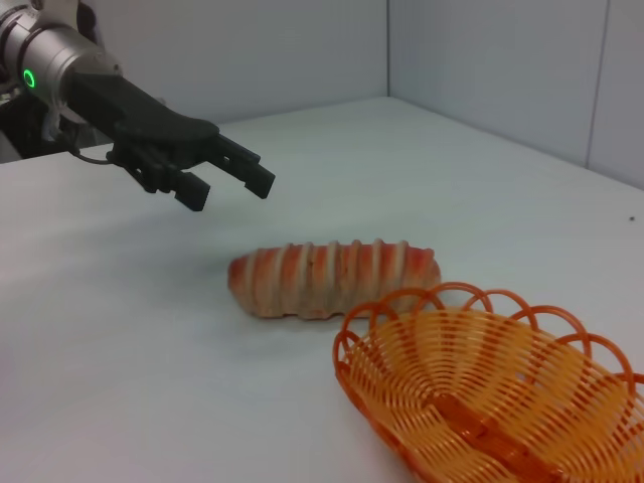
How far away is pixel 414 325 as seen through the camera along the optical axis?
13.99 inches

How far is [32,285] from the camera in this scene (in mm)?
491

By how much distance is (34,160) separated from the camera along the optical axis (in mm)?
808

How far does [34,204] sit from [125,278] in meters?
0.233

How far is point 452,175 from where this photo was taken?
0.647 meters

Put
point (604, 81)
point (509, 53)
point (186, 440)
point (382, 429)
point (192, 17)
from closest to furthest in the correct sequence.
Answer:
point (382, 429), point (186, 440), point (604, 81), point (509, 53), point (192, 17)

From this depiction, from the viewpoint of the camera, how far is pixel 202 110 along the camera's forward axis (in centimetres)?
90.4

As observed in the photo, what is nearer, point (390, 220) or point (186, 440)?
point (186, 440)

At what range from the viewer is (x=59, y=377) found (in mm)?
379

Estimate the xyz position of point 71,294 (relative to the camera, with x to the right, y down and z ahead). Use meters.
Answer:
(-0.198, 0.040, 0.475)

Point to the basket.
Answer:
(493, 386)

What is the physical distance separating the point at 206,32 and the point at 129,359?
0.602 m

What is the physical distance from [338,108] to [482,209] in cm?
45.3

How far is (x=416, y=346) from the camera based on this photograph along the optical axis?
35.1 centimetres

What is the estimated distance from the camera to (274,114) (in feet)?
3.098

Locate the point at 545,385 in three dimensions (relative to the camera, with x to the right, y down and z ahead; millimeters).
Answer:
(113, 75, 320)

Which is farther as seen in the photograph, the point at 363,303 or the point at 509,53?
the point at 509,53

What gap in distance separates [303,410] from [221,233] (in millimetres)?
255
